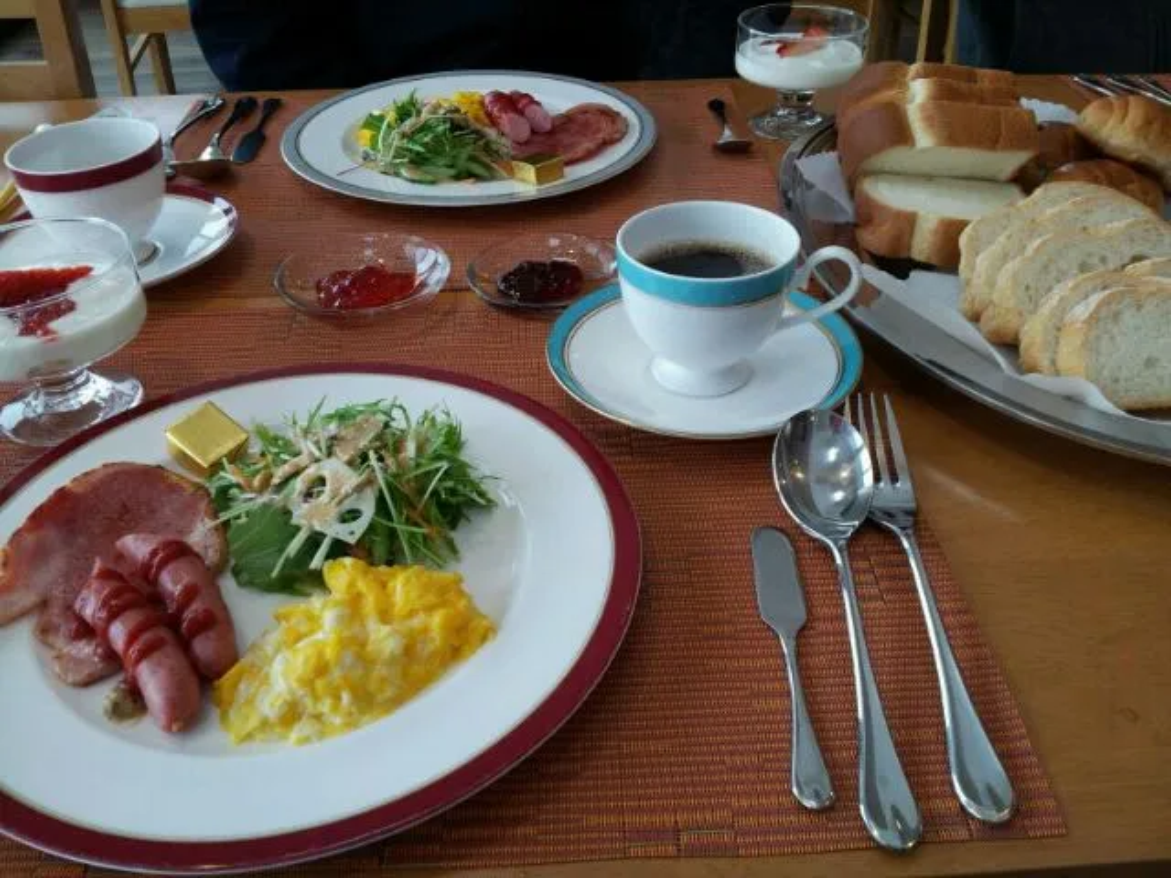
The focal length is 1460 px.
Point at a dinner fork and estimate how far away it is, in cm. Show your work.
Pixel: (952, 690)
Edges: (860, 397), (992, 822)
Span in pixels = sqrt((992 - 860)^2 + (822 - 397)^2) = 445 px
Real span ≈ 14.3 cm
Depth = focal length * real span / span in pixels = 1460 * 14.3 / 445 = 46.9 cm
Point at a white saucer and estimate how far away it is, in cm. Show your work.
Pixel: (743, 412)
Edges: (549, 364), (857, 383)
Span in pixels = sqrt((857 - 549)^2 + (383 - 364)^2) = 309 px
Real span ≈ 13.0 cm
Depth = focal length * real span / span in pixels = 1460 * 13.0 / 309 = 61.4 cm
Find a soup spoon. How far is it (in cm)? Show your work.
Pixel: (831, 518)
Edges: (809, 412), (897, 847)
Span in pixels = sqrt((897 - 809)^2 + (847 - 412)^2) = 444 px
Real span ≈ 16.8 cm
Depth = focal length * real span / span in pixels = 1460 * 16.8 / 444 = 55.2 cm
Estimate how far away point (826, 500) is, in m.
0.554
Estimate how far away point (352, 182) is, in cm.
79.4
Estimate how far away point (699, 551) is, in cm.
54.4
